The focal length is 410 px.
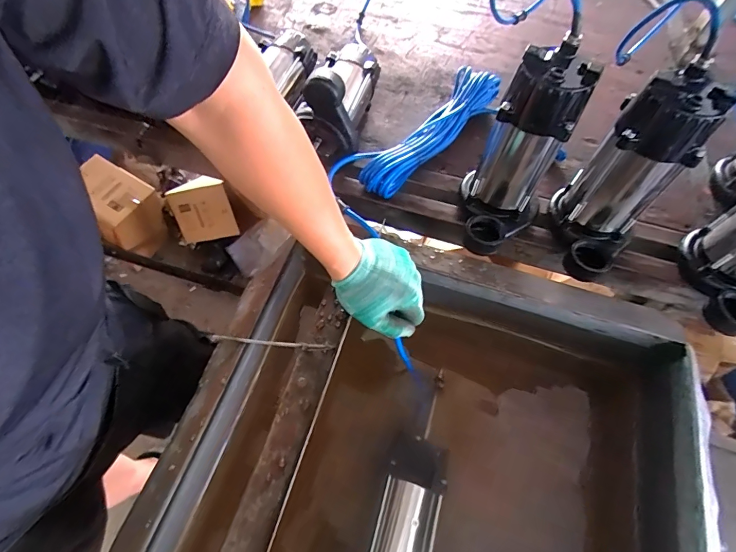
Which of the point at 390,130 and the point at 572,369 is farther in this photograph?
the point at 390,130

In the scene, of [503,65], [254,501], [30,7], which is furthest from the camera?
[503,65]

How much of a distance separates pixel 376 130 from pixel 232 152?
0.486 metres

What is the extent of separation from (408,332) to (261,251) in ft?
3.201

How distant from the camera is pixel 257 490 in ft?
1.403

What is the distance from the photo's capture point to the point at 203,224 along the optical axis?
4.162 ft

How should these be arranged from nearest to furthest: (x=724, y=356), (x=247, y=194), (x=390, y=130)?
(x=247, y=194)
(x=390, y=130)
(x=724, y=356)

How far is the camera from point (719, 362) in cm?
118.9

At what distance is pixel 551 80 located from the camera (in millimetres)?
456

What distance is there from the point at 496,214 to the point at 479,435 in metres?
0.346

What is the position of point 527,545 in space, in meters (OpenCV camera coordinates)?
(0.215, 0.367, 0.562)

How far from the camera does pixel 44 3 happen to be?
0.189 metres

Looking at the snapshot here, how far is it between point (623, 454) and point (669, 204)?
0.403m

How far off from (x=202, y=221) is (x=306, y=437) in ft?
3.237

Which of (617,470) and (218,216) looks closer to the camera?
(617,470)

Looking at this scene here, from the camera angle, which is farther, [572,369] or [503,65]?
[503,65]

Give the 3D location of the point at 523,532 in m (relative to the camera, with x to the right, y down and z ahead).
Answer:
(0.213, 0.356, 0.573)

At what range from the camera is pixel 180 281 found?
1.302 meters

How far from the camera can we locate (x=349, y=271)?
0.468 meters

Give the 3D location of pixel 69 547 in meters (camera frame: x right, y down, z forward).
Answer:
(-0.369, 0.335, 0.478)

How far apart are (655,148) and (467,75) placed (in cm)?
39.9

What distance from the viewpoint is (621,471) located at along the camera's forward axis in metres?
0.588

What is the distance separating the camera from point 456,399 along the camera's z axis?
690 mm
